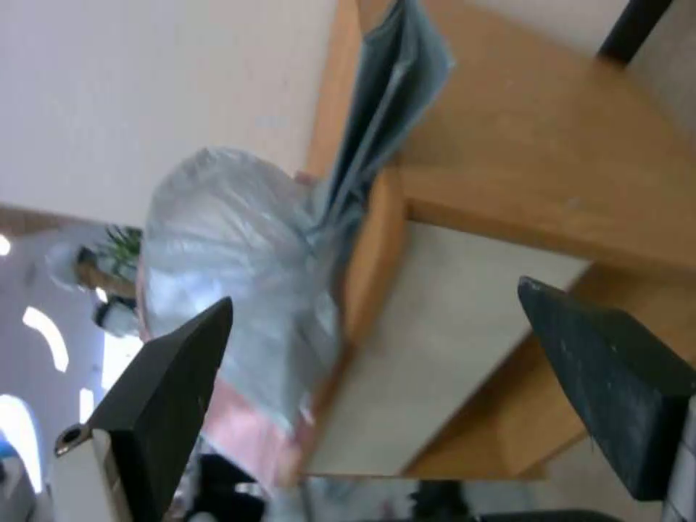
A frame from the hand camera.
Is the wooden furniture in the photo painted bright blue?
No, it's light brown.
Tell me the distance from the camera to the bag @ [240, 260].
269 millimetres
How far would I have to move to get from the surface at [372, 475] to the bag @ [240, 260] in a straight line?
356 millimetres
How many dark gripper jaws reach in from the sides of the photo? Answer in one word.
Two
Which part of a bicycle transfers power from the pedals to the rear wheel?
The chain
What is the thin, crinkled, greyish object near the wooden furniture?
It is a plastic bag.
